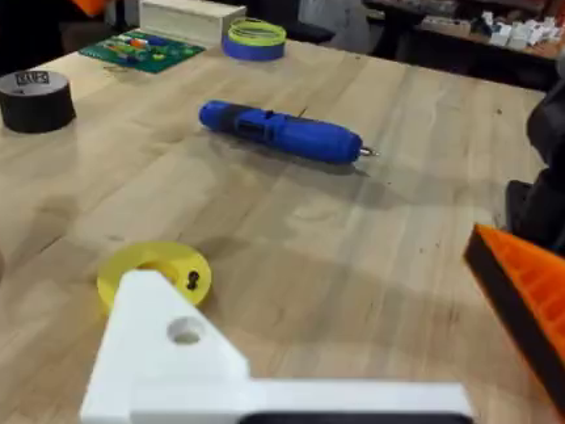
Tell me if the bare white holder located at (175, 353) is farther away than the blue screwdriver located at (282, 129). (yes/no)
No
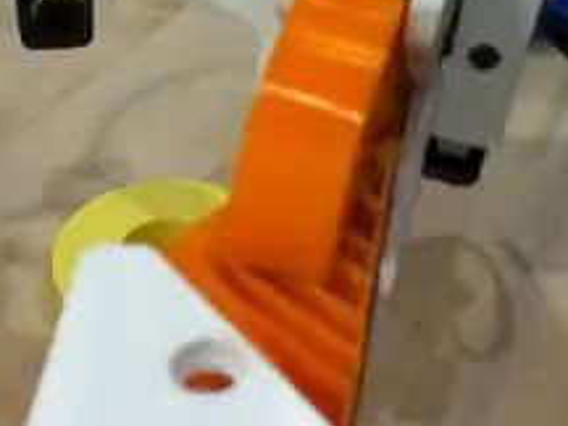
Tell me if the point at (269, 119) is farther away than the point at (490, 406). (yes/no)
No
